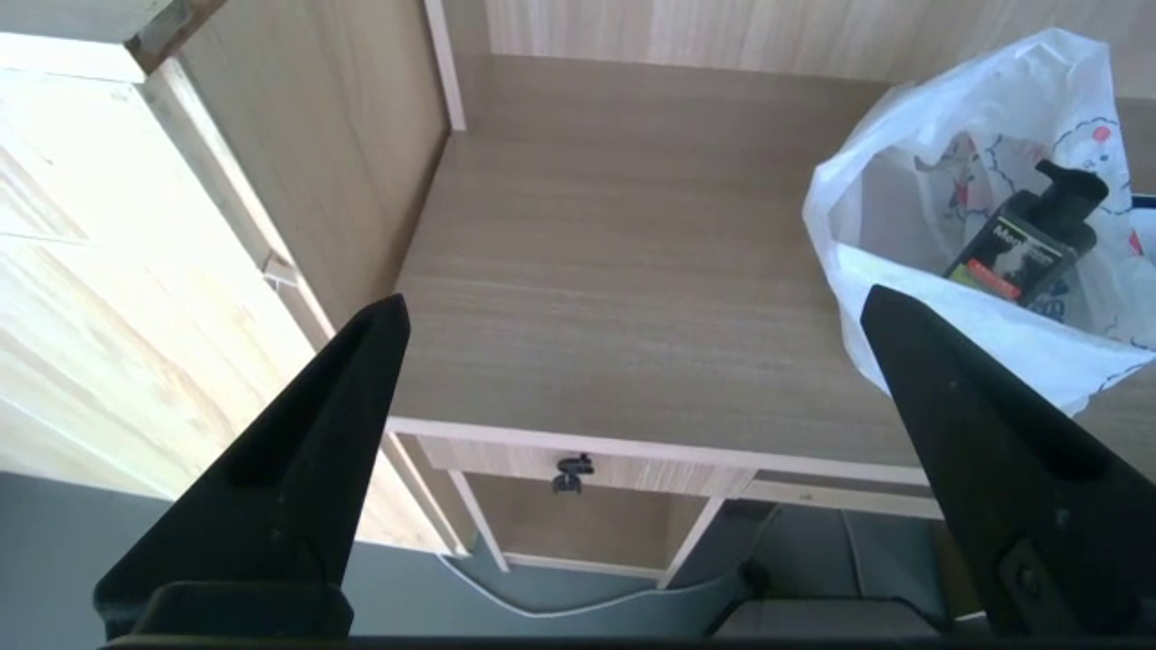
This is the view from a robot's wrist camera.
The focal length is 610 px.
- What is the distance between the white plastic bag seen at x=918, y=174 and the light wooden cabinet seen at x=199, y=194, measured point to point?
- around 58.7 cm
